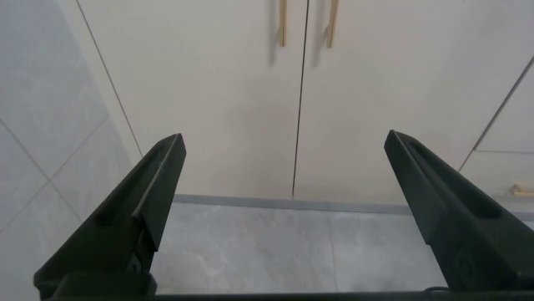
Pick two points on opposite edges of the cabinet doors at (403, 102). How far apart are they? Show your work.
Real size ≈ 40.0 cm
Edges: (302, 102), (501, 102)
Apparent size = 501 - 302 = 199 px
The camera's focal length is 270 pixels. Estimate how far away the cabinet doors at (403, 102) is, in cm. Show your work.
Distance from the camera = focal length * real size / apparent size = 270 * 40.0 / 199 = 54.3 cm
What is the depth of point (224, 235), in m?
0.796
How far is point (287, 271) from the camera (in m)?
0.731
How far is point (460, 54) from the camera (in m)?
0.484
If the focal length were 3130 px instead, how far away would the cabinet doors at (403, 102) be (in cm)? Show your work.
Distance from the camera = focal length * real size / apparent size = 3130 * 40.0 / 199 = 629.1 cm
